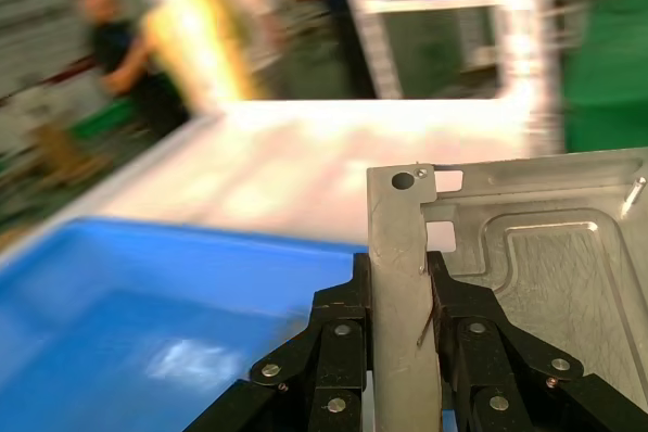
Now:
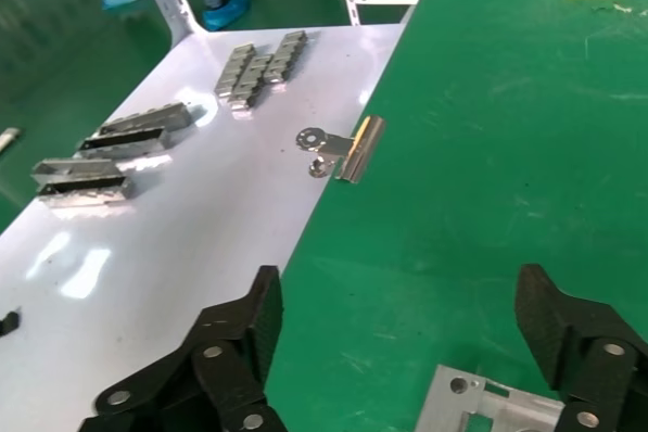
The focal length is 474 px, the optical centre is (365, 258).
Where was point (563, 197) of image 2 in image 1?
out of view
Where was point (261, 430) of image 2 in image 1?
on the gripper
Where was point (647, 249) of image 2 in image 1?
out of view
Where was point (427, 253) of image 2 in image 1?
out of view
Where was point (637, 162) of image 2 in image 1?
out of view
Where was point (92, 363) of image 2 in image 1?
out of view
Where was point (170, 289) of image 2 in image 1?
out of view
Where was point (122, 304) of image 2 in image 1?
out of view
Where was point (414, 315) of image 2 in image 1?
out of view
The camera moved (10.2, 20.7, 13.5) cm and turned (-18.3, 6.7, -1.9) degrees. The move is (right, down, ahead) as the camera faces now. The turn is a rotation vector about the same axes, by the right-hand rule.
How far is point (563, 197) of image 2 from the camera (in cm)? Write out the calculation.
Same point in image 1: out of view, so can't triangulate
Depth ≈ 31.0 cm
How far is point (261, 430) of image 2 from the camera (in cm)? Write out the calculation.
Same point in image 1: it moves with the camera, so can't triangulate
Depth ≈ 8.9 cm
